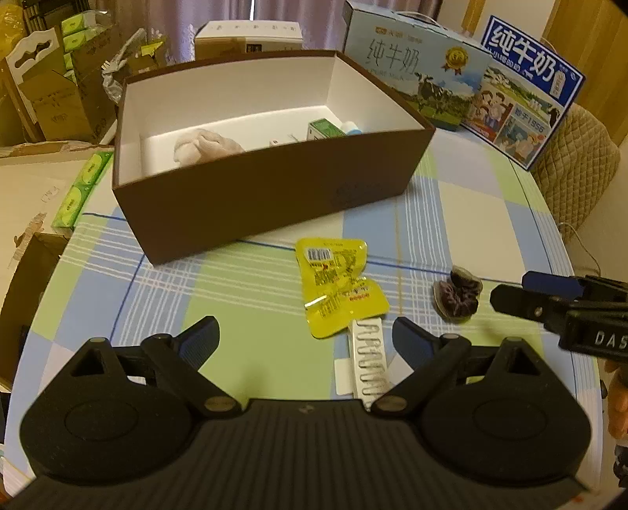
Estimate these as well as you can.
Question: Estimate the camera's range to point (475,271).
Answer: 13.3 in

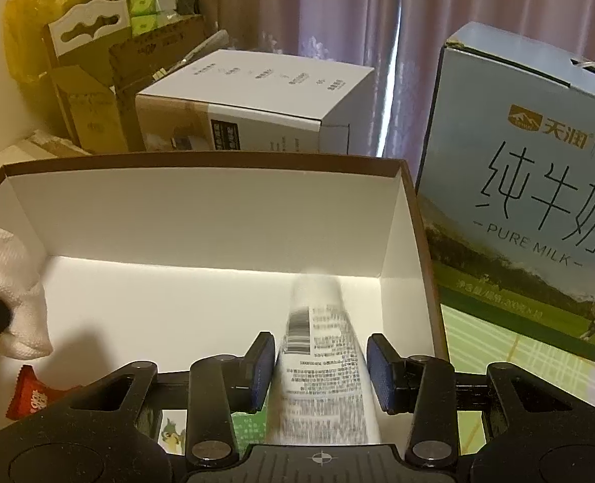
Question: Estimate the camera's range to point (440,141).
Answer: 8.2 in

